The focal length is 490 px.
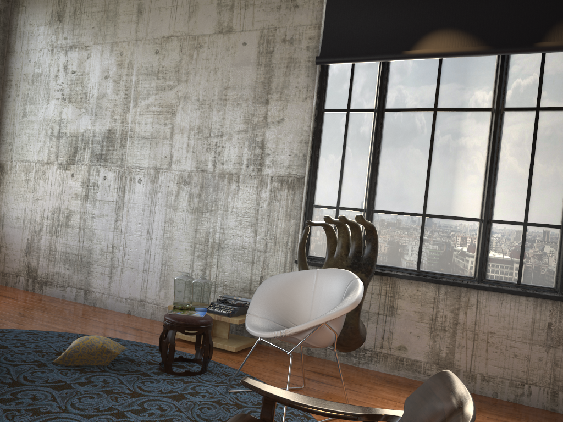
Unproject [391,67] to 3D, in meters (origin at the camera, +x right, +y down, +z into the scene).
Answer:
(1.12, -1.62, 4.96)

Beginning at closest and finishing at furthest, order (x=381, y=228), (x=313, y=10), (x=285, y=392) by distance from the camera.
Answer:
1. (x=285, y=392)
2. (x=381, y=228)
3. (x=313, y=10)

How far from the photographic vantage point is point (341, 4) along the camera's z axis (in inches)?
201

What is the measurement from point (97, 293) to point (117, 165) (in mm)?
1706

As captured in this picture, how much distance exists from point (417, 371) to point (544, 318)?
3.99 ft

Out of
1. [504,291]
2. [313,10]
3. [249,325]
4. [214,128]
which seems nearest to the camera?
[249,325]

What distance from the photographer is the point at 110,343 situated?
4.16m

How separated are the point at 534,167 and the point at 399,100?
4.64ft

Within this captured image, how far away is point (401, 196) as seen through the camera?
4.86 m

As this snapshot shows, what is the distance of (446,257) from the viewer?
4649 millimetres

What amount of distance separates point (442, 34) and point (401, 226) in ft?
6.14

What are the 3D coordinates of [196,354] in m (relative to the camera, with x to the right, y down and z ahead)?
(-0.77, 1.16, 4.41)

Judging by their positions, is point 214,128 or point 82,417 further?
point 214,128

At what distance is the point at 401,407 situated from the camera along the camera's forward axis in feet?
12.6

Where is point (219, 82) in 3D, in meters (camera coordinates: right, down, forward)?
(-0.73, -1.70, 5.74)

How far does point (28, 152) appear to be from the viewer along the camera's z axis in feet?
23.4

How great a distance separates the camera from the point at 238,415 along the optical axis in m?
2.29

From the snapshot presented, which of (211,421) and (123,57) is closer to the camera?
(211,421)

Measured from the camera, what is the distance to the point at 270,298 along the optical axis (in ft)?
12.6

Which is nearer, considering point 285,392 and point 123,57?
point 285,392

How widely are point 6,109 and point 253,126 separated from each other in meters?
4.32

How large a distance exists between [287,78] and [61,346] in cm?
354

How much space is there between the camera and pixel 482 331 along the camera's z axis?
4.39 m
